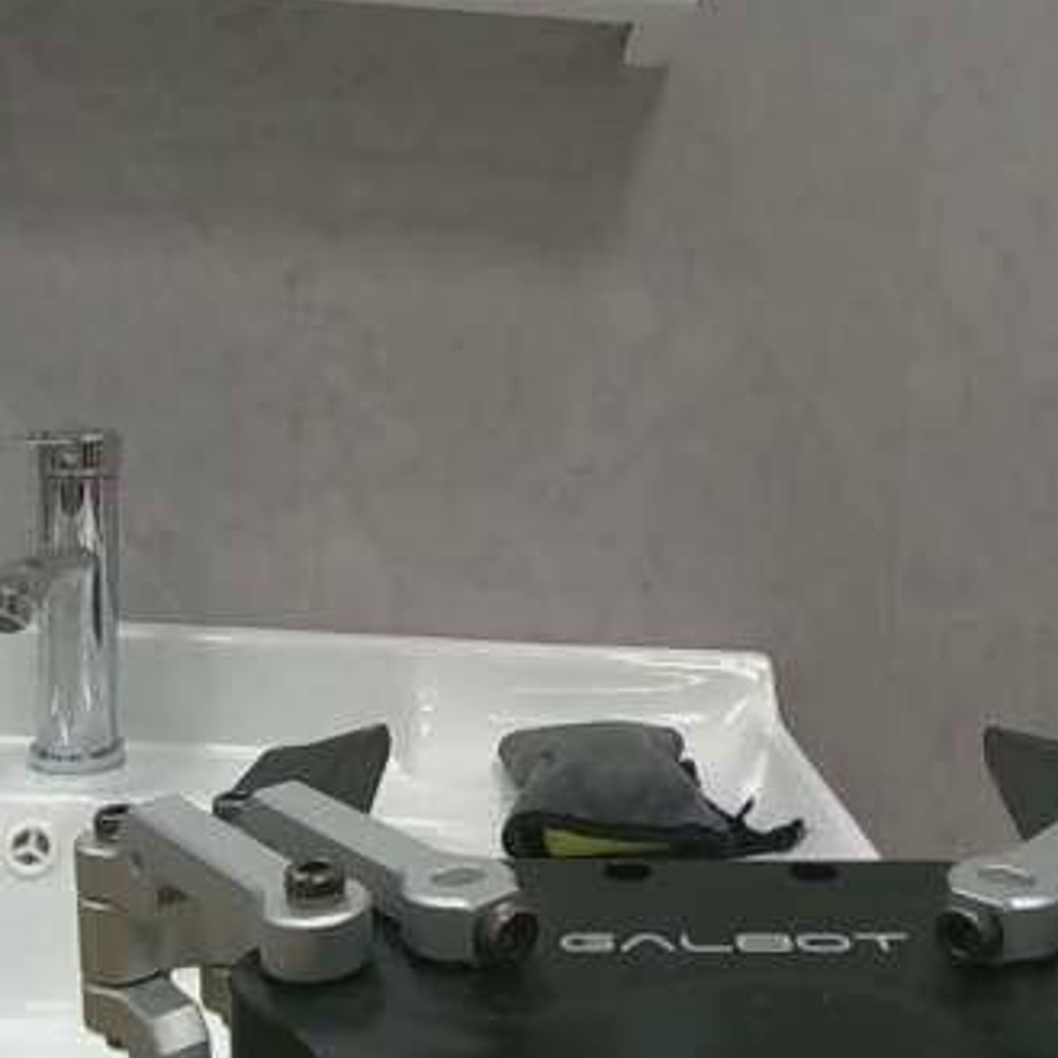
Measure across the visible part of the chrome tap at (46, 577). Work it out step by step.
Real size ≈ 18.9 cm
Edges: (44, 432), (51, 773)
Size in pixels = √((51 − 44)² + (773 − 432)²) = 341 px
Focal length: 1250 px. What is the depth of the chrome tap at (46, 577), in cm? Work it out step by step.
Depth = focal length × real size ÷ size in pixels = 1250 × 18.9 ÷ 341 = 69.3 cm
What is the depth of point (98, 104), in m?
0.736
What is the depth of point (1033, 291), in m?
0.785
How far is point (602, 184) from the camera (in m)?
0.761
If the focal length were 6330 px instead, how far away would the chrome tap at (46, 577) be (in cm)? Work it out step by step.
Depth = focal length × real size ÷ size in pixels = 6330 × 18.9 ÷ 341 = 350.8 cm
